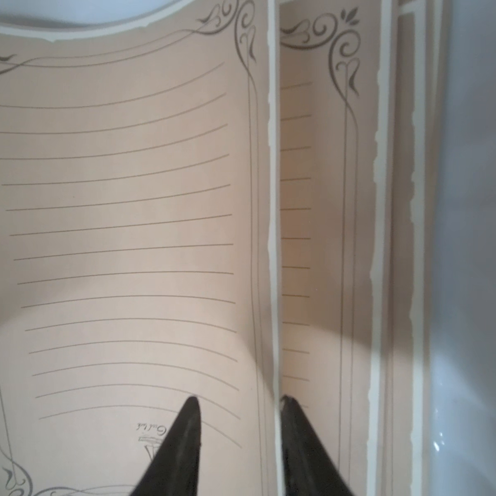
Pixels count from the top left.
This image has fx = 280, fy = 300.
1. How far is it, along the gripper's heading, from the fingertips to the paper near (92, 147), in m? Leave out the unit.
0.073
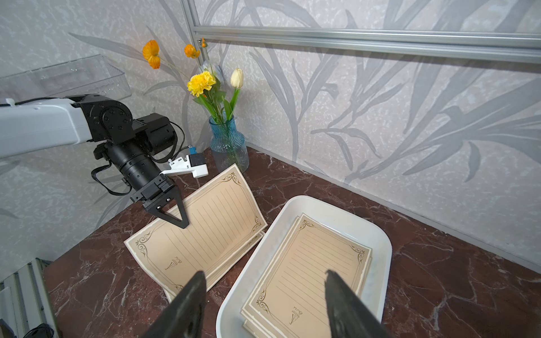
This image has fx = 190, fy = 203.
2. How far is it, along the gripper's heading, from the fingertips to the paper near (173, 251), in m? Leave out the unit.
0.221
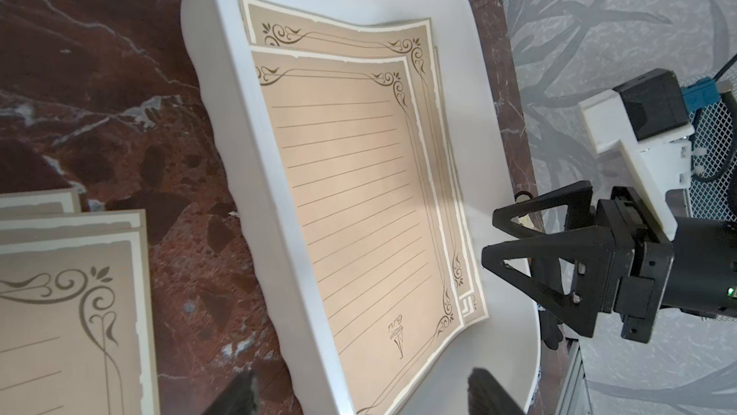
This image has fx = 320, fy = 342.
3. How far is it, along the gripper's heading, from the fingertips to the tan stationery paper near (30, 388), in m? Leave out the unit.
0.013
